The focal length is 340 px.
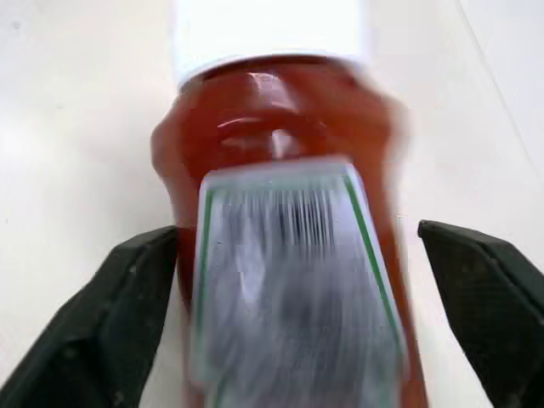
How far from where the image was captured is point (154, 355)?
7.5 cm

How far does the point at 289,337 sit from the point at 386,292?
0.024 meters

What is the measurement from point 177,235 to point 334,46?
61 mm

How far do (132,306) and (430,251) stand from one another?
0.076 metres

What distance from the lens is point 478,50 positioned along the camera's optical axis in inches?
8.48

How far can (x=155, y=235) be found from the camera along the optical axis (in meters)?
0.082

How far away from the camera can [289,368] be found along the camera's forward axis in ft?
0.243

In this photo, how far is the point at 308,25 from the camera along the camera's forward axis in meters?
0.078

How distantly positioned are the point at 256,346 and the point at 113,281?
1.32 inches

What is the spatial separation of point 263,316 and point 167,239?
0.099ft

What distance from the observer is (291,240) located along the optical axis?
7.4 centimetres

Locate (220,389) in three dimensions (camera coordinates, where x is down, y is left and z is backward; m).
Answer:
(0.042, 0.011, -0.076)

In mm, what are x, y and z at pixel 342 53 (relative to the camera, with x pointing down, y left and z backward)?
(-37, -19, -83)

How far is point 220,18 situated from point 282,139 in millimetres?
32

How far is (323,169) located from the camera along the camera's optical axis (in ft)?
0.238

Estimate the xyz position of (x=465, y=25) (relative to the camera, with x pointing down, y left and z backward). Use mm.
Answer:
(-114, -127, -212)

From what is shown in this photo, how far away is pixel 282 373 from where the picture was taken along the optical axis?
7.4 cm

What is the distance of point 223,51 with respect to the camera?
0.256 ft
